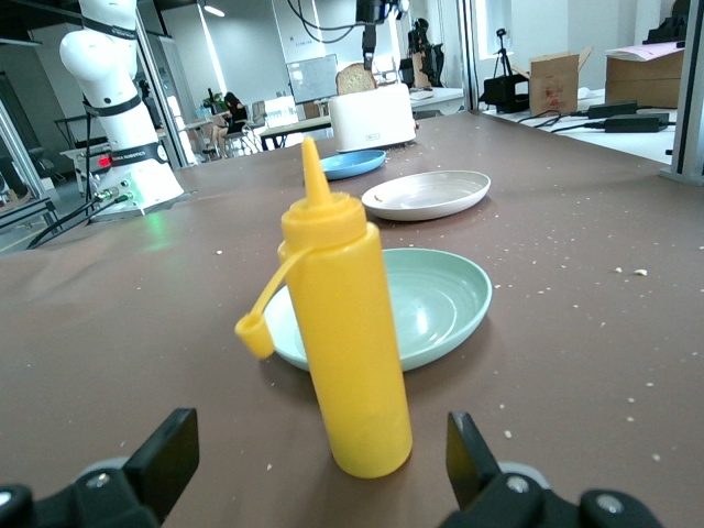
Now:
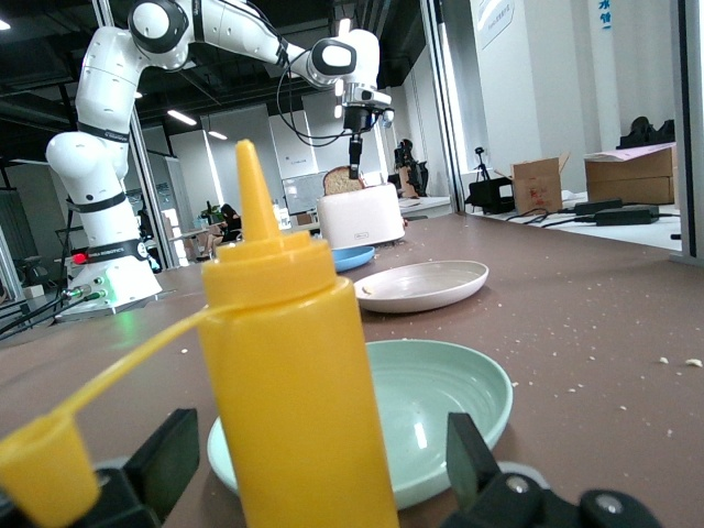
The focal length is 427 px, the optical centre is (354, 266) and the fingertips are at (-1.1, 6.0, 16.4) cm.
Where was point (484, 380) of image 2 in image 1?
[473, 283]
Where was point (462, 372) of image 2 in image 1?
[456, 276]
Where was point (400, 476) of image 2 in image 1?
[405, 350]
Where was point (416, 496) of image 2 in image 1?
[416, 362]
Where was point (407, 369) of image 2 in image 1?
[412, 272]
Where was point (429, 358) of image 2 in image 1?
[431, 264]
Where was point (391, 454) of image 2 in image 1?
[399, 336]
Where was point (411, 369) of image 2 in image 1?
[416, 272]
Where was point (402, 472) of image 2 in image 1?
[406, 347]
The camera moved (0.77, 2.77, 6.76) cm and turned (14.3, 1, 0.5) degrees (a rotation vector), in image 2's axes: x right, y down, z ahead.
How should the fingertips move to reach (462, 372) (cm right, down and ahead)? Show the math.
In image 1: (456, 276)
Lens distortion: small
Without the rotation = (456, 276) rotated by (-14.3, -1, -0.5) degrees = (452, 384)
Disparity in y = 384 - 372 = 12 px
Pixels from centre = 384 - 266 = 118 px
Depth = (focal length · move down - pixels from centre · move ahead) / disparity = (427 · 2.77 - 118 · 6.76) / 12 = (1182.79 - 797.68) / 12 = 385.11 / 12 = 32.1 cm
Right of the camera = (x - centre x) · depth / focal length = (462 - 354) · 32.1 / 427 = 8.1 cm
Down from the camera = (y - centre y) · depth / focal length = (372 - 266) · 32.1 / 427 = 8.0 cm
From the fingertips = (right, down, depth) - fingertips = (8.1, 8.0, 32.1) - (-1.1, 6.0, 16.4) = (9.2, 2.0, 15.7) cm
Between the fingers? no
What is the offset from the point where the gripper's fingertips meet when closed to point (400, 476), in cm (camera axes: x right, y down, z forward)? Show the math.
In image 1: (405, 350)
Lens distortion: small
Without the rotation = (405, 350) rotated by (-14.3, -1, -0.5) degrees = (403, 468)
Disparity in y = 468 - 476 = -8 px, too small to triangulate
Depth ≈ 22.7 cm
Right of the camera = (x - centre x) · depth / focal length = (400 - 354) · 22.7 / 427 = 2.4 cm
Down from the camera = (y - centre y) · depth / focal length = (476 - 266) · 22.7 / 427 = 11.2 cm
From the fingertips = (right, down, depth) - fingertips = (2.4, 11.2, 22.7) - (-1.1, 6.0, 16.4) = (3.5, 5.2, 6.3) cm
Between the fingers? no
